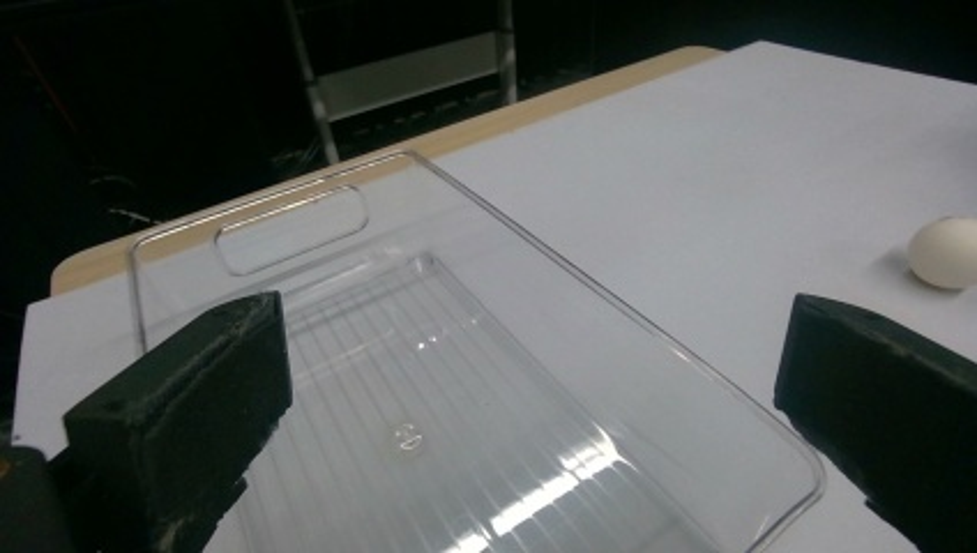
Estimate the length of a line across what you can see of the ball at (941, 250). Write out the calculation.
True size ~ 3.8 cm
Opposite edges: (941, 220), (941, 289)
Apparent size = 289 - 220 = 69 px
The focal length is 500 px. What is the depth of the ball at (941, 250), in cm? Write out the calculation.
Distance from the camera = focal length * true size / apparent size = 500 * 3.8 / 69 = 27.5 cm
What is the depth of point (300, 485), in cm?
22.4
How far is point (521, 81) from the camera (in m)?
2.204
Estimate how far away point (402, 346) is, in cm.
28.4
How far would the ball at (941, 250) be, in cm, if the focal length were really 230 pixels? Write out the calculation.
Distance from the camera = focal length * true size / apparent size = 230 * 3.8 / 69 = 12.7 cm
